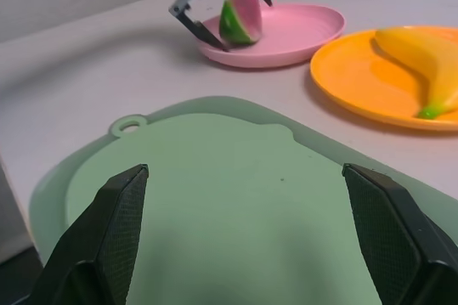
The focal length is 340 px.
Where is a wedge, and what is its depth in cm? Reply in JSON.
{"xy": [239, 18], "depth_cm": 40.3}
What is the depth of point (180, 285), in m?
0.179
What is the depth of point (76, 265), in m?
0.077
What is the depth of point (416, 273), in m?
0.079
